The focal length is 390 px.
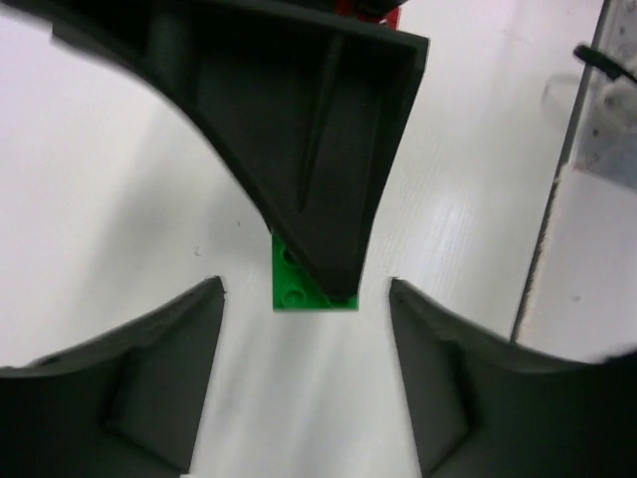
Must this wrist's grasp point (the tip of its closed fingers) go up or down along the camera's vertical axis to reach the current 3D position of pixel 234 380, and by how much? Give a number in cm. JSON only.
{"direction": "down", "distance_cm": 9.7}

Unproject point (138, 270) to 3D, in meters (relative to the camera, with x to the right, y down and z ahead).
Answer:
(-0.152, 0.026, 0.323)

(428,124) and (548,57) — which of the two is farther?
(548,57)

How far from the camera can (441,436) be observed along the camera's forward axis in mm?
85

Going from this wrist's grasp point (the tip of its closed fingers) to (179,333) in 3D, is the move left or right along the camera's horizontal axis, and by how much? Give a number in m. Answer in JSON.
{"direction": "left", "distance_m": 0.031}

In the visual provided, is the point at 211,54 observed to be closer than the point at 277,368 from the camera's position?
Yes

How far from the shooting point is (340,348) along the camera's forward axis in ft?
1.082

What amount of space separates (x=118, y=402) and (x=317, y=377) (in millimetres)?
267

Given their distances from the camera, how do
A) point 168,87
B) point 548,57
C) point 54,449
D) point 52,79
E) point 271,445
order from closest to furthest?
point 54,449 < point 168,87 < point 271,445 < point 52,79 < point 548,57

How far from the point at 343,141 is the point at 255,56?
0.034m

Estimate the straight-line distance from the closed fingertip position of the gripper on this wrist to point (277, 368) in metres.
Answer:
0.196

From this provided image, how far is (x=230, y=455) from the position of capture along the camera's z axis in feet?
1.009

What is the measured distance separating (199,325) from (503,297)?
12.12 inches

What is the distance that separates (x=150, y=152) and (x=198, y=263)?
0.107 meters

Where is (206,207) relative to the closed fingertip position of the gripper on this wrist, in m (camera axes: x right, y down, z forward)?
(-0.093, -0.046, 0.188)

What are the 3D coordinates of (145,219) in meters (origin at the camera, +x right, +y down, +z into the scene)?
(-0.150, -0.017, 0.330)

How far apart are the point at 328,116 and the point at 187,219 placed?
0.825ft

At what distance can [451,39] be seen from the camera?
38.9 centimetres

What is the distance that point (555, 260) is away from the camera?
35.8 cm

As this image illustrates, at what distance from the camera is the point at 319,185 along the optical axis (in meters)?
0.116

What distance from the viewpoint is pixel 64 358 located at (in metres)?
0.076

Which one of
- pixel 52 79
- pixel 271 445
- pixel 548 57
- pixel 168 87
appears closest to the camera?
pixel 168 87

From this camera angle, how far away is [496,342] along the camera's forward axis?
8.4cm

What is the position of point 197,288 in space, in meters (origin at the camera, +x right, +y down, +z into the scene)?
(-0.043, 0.017, 0.133)

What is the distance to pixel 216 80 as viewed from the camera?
0.331 ft

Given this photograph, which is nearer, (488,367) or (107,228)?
(488,367)

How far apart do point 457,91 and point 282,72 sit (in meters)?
0.326
